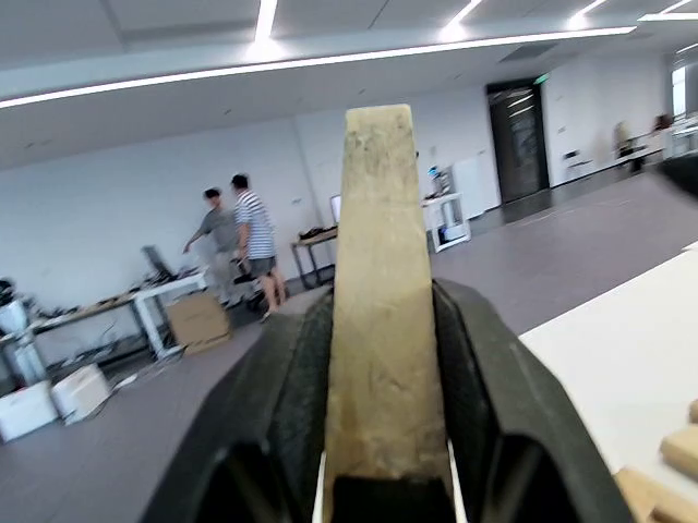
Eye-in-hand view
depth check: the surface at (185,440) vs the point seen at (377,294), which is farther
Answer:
the point seen at (377,294)
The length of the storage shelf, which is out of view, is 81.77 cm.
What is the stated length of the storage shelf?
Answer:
The stated length of the storage shelf is 81.77 cm.
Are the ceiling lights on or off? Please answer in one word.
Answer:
On
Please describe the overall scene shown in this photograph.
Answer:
The photograph shows a spacious, tilted view of a room with white walls, a grey floor and linear ceiling lights. A pale, elongated block stands between dark gripper fingers in the foreground, beside a white surface holding several light wooden pieces. In the background, two people stand near tables bearing various equipment, and a dark door is set into the far wall.
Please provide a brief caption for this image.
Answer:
Gripper holding a pale block in a workspace
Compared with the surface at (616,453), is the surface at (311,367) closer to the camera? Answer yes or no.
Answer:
yes
